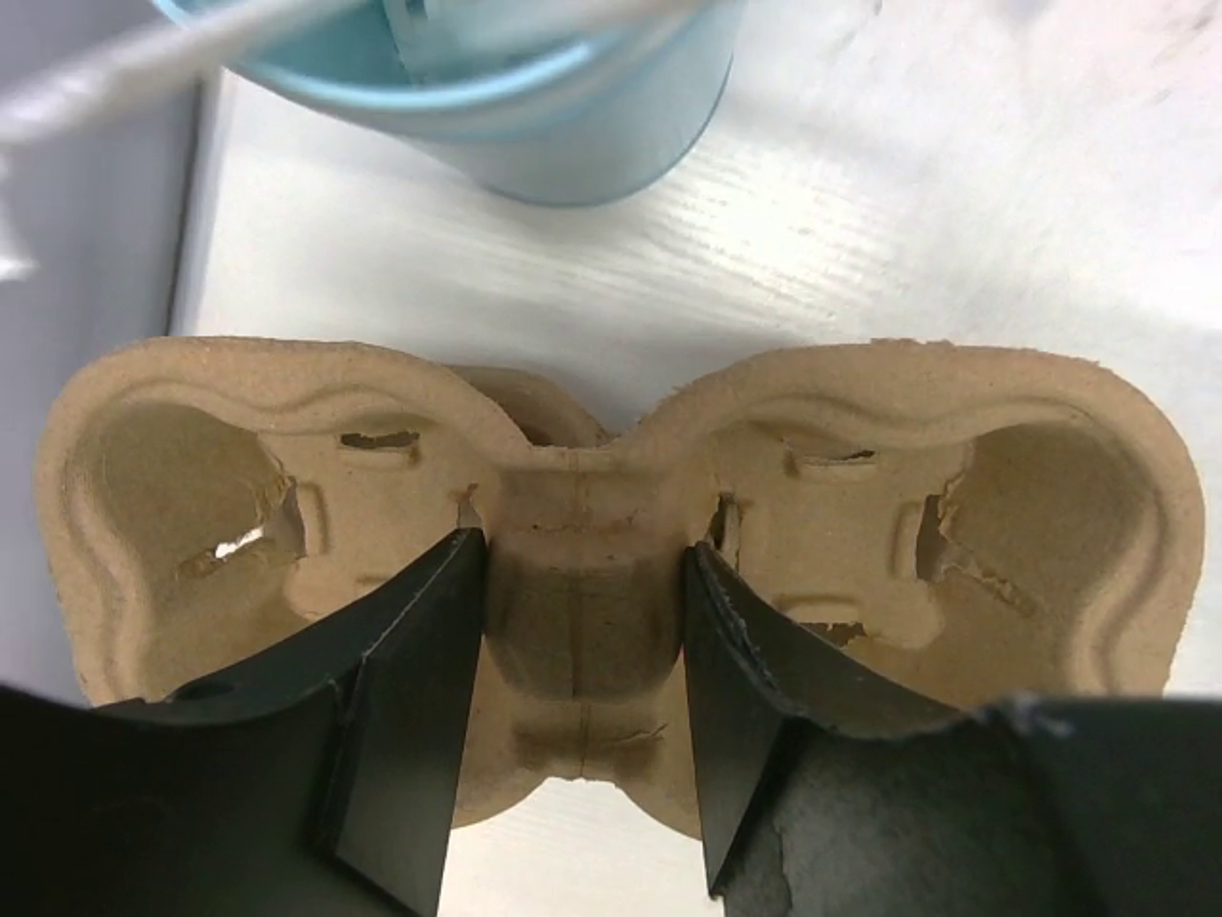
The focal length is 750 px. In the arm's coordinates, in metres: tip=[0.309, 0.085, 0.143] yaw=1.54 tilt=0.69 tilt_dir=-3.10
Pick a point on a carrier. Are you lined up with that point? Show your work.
Carrier: pixel (917, 478)
Going straight down, the gripper lands at: (581, 553)
Error right in the picture ~ 0.071 m
Error up in the picture ~ 0.011 m
Picture right, in the arm's axes = (cos(yaw), sin(yaw)) = (cos(1.54), sin(1.54)) = (0.031, 1.000)
Picture up, in the arm's axes = (-sin(yaw), cos(yaw)) = (-1.000, 0.031)
Move = error right * picture right + error up * picture up = 0.071 * (0.031, 1.000) + 0.011 * (-1.000, 0.031) = (-0.009, 0.071) m
Goal = tip + move = (0.309, 0.085) + (-0.009, 0.071) = (0.300, 0.156) m
Distance to move = sqrt((-0.009)**2 + 0.071**2) = 0.072 m
Lined up (within 0.02 m)? 0.072 >= 0.02, so no
